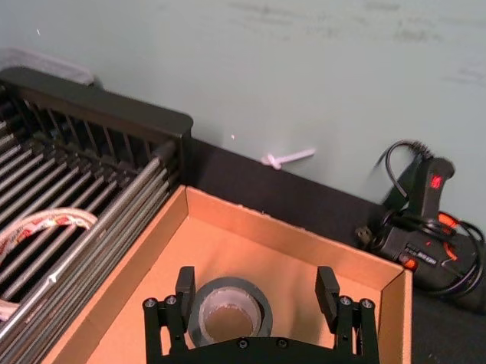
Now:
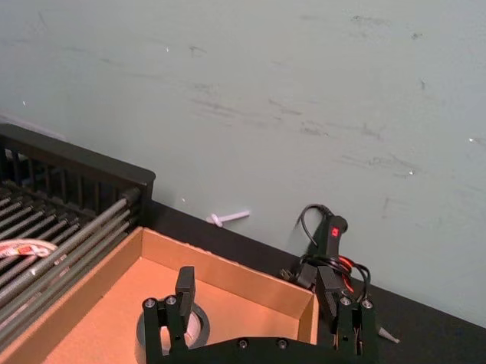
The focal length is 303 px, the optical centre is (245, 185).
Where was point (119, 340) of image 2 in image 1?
hidden
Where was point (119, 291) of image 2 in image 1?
[168, 261]
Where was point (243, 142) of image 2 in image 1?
[305, 60]
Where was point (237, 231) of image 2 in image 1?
[299, 173]
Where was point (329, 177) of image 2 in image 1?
[432, 104]
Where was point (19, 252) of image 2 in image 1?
[57, 223]
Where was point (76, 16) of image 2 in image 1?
out of view
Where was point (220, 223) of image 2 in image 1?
[278, 165]
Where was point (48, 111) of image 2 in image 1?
[65, 40]
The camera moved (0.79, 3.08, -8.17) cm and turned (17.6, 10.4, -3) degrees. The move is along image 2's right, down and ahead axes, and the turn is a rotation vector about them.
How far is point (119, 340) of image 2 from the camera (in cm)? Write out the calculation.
In image 1: hidden, so can't triangulate
Estimated depth ≈ 25.3 cm
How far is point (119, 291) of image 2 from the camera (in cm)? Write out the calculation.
In image 1: (168, 261)
Lens distortion: small
Corrected for the turn = (168, 261) rotated by (-17.6, -10.4, 3) degrees = (81, 376)
Parallax in y = 376 − 291 = 85 px
Pixels from centre = 376 − 185 = 191 px
Depth = (focal length × move down − pixels from centre × move ahead) / parallax = (303 × 3.08 − 191 × (-8.17)) / 85 = (933.24 − (-1560.47)) / 85 = 2493.71 / 85 = 29.3 cm
